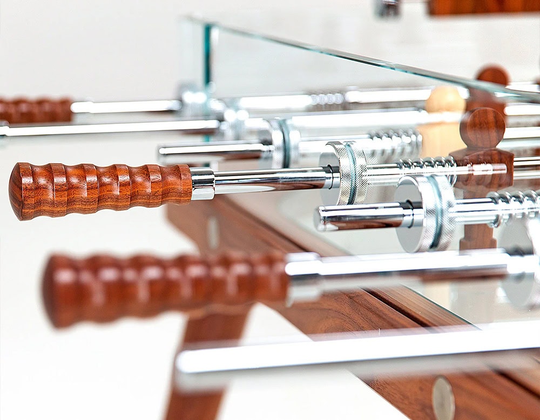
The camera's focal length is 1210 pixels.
For the log: distance between the chrome bushing at [419, 213] and the beige player figure at [442, 130], in inches?
About 6.2 inches.

What's the physical length of the ribbed wooden grip at [157, 284], in inches?
It comes to about 5.3 inches.

Measure the chrome bushing at [419, 213] for me, longest side. [inches]
It's about 2.0 inches long.

What's the camera's distance to the wooden player figure at [483, 152], in inches?
33.3 inches.

Quick check: width of the beige player figure at [442, 130], in inches?
Approximately 1.2 inches.

